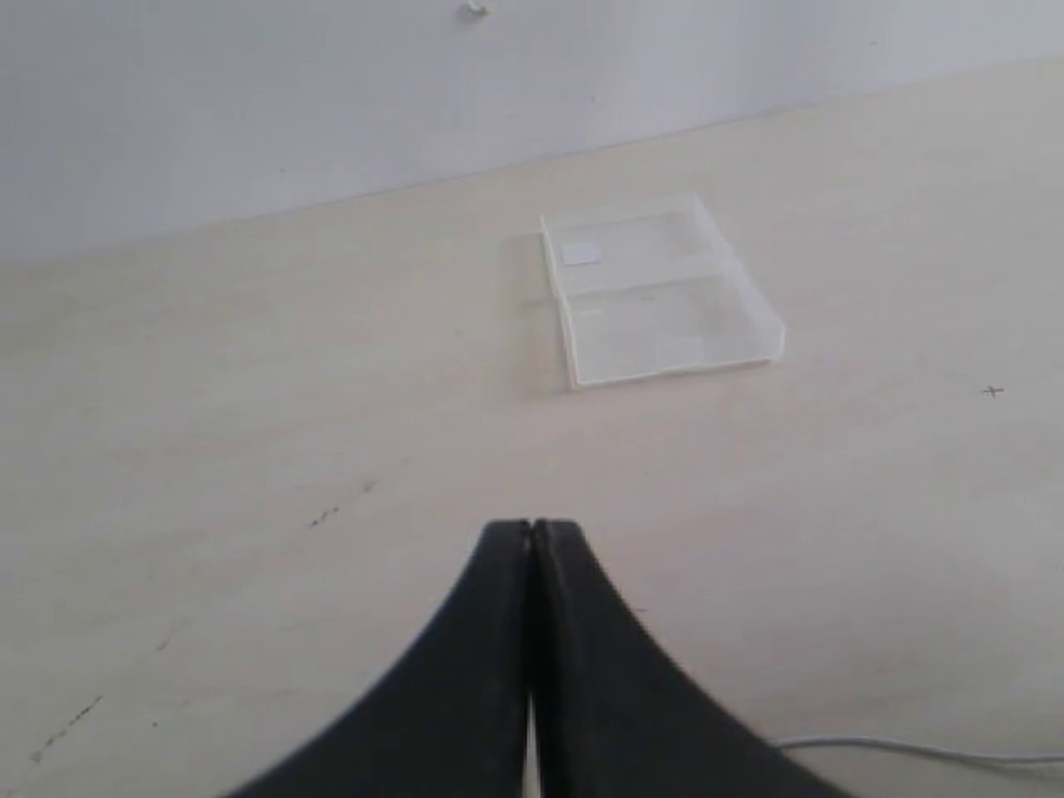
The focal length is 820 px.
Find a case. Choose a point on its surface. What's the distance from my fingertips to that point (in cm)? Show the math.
Where the fingertips would meet: at (540, 580), depth ≈ 12.0 cm
Case: at (657, 308), depth ≈ 48.2 cm
Forward = object depth − fingertip depth = 48.2 − 12.0 = 36.2 cm
Right of the fingertips ≈ 7.4 cm
Down from the fingertips ≈ -6.4 cm
Total distance = √(forward² + right² + down²) = √(36.2² + 7.4² + (-6.4)²) = 37.5 cm
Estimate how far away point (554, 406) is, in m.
0.421
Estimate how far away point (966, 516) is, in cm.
33.4
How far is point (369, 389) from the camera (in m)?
0.452
